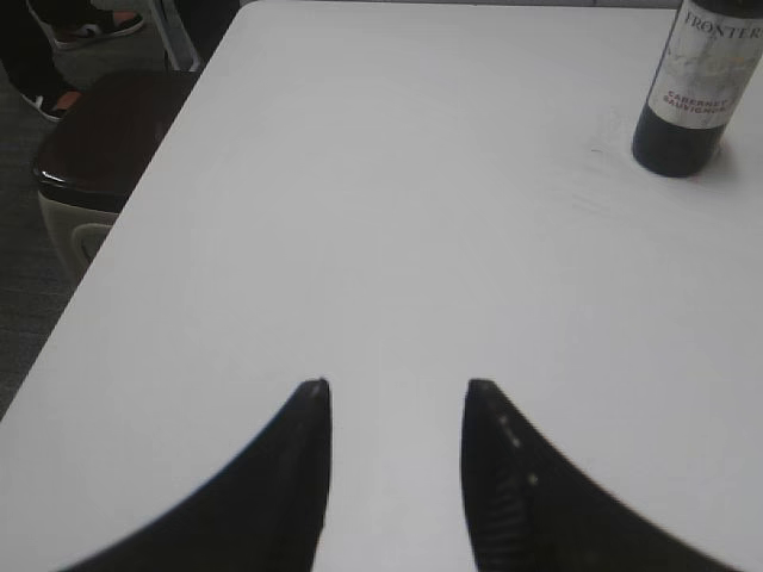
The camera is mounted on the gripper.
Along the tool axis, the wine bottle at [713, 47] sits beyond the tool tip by 0.295 m.
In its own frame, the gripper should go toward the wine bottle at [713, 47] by 0.202 m to the right and 0.074 m up.
